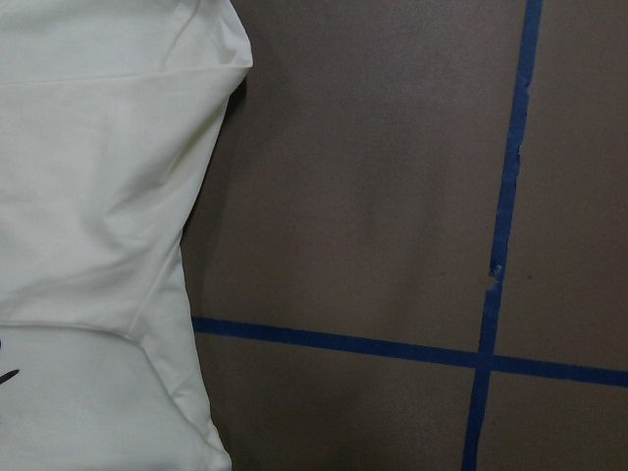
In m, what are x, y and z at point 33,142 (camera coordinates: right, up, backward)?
(-0.180, 0.058, -0.289)

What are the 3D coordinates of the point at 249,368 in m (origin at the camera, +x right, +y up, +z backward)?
(-0.042, -0.086, -0.290)

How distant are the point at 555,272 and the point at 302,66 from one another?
207 millimetres

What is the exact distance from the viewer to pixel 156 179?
289 mm

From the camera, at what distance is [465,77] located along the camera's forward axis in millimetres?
287

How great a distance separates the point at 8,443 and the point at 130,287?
12.6cm

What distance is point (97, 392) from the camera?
28.7cm

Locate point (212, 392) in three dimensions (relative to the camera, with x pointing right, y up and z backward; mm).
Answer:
(-66, -102, -290)

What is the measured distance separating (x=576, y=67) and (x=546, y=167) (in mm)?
66

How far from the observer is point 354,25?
0.944 feet

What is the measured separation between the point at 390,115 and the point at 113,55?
0.180 m

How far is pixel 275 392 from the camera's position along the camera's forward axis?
0.952 feet

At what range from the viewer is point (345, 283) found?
0.949 ft

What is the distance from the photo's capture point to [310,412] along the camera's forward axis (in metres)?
0.290

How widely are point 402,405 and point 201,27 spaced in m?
0.273

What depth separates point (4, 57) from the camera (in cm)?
28.9

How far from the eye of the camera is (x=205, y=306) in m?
0.290

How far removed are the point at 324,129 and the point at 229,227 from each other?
8.7 centimetres
